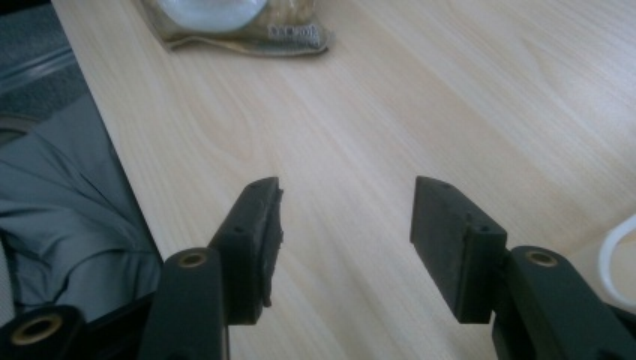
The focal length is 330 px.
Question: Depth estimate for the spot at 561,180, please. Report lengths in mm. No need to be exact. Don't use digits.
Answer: one hundred seventy-three millimetres

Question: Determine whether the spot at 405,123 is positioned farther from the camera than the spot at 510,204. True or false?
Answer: true

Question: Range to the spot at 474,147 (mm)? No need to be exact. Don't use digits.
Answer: one hundred eighty-five millimetres

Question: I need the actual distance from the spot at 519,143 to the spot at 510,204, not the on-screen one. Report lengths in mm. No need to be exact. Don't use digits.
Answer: forty-one millimetres

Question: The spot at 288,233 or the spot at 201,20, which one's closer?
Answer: the spot at 288,233

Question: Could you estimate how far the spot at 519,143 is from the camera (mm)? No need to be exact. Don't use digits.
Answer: one hundred eighty-five millimetres

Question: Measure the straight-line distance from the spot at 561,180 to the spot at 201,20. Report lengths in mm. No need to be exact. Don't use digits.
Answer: two hundred forty millimetres

